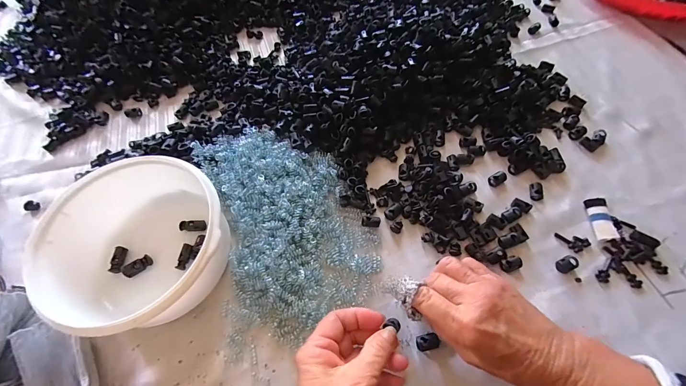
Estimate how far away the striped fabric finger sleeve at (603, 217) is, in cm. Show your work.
Endpoints: (592, 198), (609, 240)
Physical size ~ 4.9 cm
Size in pixels = sqrt((609 - 592)**2 + (240 - 198)**2) = 45 px
Focal length ~ 310 px
Depth = focal length * physical size / size in pixels = 310 * 4.9 / 45 = 33.8 cm
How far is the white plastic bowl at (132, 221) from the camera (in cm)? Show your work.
Endpoints: (24, 246), (230, 246)
Physical size ~ 19.9 cm
Size in pixels = 230 - 24 = 206 px
Depth = focal length * physical size / size in pixels = 310 * 19.9 / 206 = 29.9 cm
